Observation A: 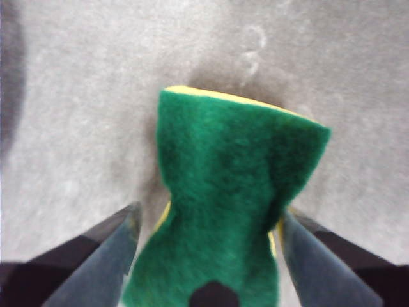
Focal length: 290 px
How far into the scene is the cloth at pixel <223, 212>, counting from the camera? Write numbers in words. Eleven centimetres
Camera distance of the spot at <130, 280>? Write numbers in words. Thirteen centimetres
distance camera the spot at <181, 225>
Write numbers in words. Twelve centimetres
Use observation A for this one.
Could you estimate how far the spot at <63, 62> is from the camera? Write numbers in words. Fourteen centimetres
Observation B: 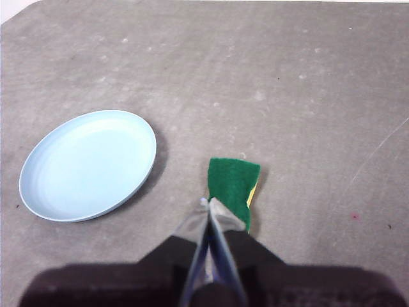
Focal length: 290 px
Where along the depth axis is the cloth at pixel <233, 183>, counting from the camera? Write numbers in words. Thirty-five centimetres
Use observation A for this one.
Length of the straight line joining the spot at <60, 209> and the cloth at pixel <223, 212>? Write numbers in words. Nine centimetres
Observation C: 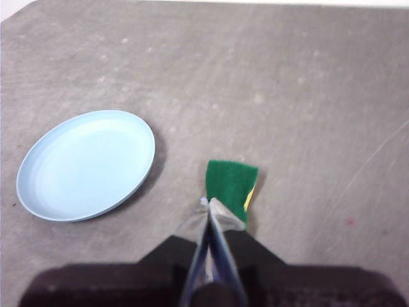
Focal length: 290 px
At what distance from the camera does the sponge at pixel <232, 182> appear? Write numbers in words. Thirty-six centimetres
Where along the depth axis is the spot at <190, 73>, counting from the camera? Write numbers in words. Fifty-seven centimetres
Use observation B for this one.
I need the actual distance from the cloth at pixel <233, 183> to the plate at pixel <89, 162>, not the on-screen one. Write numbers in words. Twenty-three centimetres
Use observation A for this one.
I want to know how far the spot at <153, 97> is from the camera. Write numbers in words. Fifteen centimetres
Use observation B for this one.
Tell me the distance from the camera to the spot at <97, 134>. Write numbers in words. Forty-eight centimetres
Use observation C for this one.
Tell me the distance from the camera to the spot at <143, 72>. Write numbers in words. Sixty centimetres
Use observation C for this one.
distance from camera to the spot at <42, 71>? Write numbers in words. Sixty-four centimetres
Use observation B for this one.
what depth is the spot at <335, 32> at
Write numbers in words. Fifty-eight centimetres
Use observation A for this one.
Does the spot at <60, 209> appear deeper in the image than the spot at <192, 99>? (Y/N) Y
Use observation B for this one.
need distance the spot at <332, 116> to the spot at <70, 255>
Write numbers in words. Forty-two centimetres
